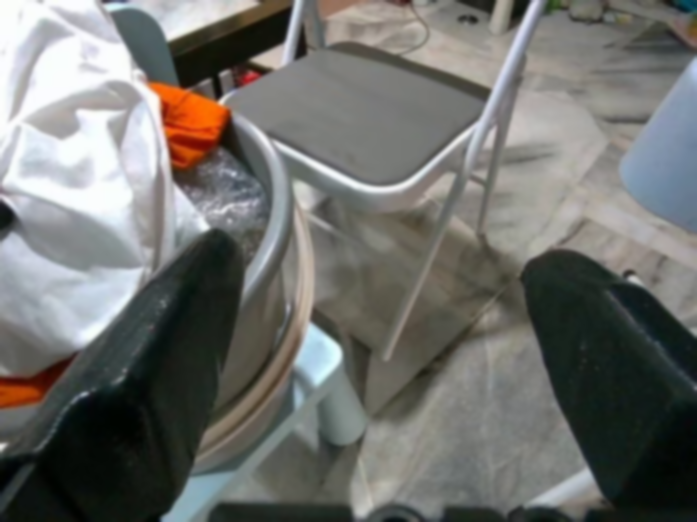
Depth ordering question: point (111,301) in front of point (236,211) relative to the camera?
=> yes
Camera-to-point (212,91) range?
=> Approximately 96.4 centimetres.
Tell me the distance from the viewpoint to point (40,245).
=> I'd say 27.2 centimetres.
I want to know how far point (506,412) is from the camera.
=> About 82.0 centimetres from the camera.
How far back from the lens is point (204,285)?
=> Around 7.8 centimetres.
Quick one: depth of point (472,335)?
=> It's about 91.5 centimetres away.
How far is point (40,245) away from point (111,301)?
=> Somewhere around 5.7 centimetres.
